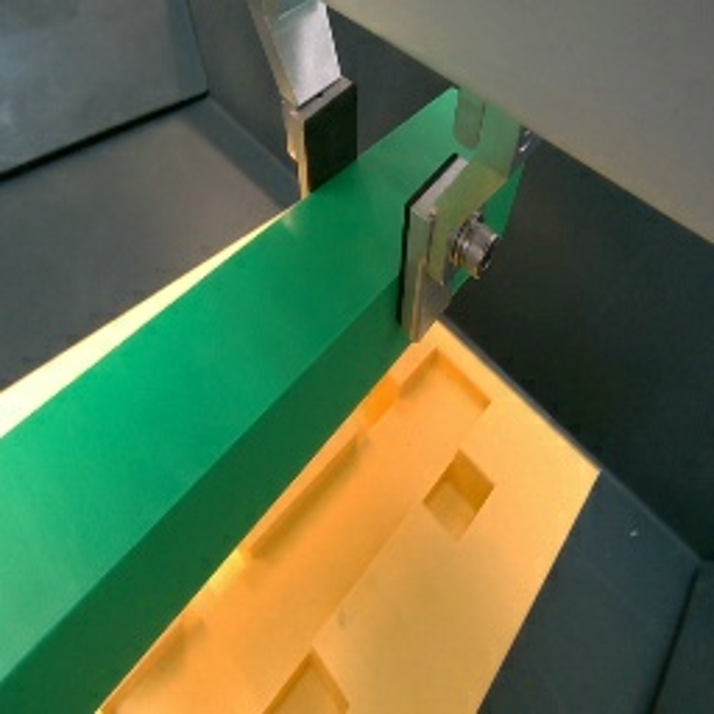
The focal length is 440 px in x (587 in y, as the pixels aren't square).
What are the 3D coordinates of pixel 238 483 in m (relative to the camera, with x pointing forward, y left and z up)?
(0.104, 0.026, -0.023)

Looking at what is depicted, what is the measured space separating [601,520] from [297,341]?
25.1cm

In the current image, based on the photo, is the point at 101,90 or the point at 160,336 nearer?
the point at 160,336

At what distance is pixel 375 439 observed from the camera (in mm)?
235

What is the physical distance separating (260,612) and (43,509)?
0.392 ft

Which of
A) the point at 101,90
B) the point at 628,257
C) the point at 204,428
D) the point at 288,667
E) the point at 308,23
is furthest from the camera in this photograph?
the point at 101,90

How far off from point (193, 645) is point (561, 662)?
188mm

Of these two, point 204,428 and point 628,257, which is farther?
point 628,257

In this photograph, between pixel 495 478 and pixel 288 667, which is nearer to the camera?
pixel 288 667

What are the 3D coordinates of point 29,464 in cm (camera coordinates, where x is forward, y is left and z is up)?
(9.0, 6.7, -1.7)

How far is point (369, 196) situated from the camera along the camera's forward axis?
0.458ft

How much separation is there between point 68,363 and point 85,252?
14.9 centimetres

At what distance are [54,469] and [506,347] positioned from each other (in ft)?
0.948

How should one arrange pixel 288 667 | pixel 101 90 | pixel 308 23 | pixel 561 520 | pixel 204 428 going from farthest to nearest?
pixel 101 90, pixel 561 520, pixel 288 667, pixel 308 23, pixel 204 428

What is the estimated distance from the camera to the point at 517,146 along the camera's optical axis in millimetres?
99

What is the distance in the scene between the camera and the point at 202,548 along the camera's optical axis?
0.340 feet

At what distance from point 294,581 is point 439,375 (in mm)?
123

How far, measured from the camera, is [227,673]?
6.83 inches

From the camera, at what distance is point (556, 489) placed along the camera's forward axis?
0.218 metres

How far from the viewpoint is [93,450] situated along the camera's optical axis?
0.301ft

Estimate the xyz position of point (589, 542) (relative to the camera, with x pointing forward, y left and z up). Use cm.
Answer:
(26.5, -14.8, -8.6)

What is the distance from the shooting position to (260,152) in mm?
440

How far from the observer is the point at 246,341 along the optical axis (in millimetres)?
109
